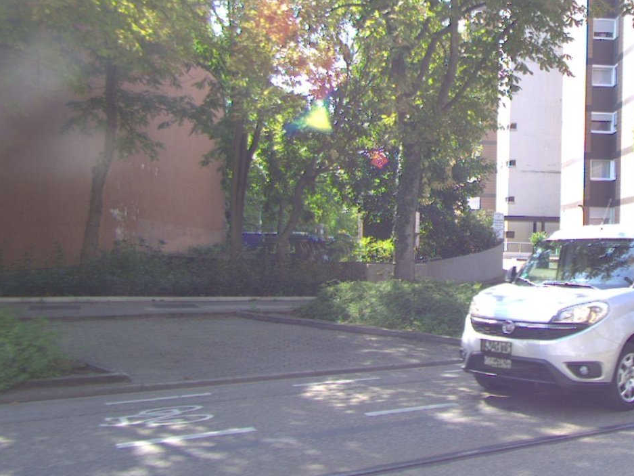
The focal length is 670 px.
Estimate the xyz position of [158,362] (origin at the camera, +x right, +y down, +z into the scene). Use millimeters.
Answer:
(-1885, 1476, 8709)

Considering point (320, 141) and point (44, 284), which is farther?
point (320, 141)

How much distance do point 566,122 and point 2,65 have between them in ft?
117

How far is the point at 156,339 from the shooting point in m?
10.4

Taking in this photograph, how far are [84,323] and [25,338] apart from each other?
415 centimetres

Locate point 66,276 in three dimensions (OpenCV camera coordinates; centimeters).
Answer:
(-538, 83, 1608)

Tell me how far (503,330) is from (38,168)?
1869 cm

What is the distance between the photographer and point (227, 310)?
45.7ft

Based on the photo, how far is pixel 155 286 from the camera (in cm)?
1672

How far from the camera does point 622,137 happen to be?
35481mm

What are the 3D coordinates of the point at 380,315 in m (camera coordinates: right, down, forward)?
(1.15, 1.32, 11.82)

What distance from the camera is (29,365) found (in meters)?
7.74

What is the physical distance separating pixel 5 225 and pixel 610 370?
1821cm

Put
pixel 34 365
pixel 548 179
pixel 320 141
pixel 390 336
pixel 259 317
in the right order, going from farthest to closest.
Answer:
pixel 548 179 > pixel 320 141 > pixel 259 317 > pixel 390 336 > pixel 34 365

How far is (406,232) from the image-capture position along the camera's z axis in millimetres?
13290

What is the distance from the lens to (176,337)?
1077 cm

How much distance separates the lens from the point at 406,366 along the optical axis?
8.50 metres

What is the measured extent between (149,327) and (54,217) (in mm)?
12527

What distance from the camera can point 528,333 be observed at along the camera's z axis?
20.0ft

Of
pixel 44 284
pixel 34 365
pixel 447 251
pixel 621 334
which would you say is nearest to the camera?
pixel 621 334

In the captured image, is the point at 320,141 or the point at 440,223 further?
the point at 440,223

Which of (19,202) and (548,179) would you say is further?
(548,179)

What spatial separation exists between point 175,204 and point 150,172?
12.1 feet
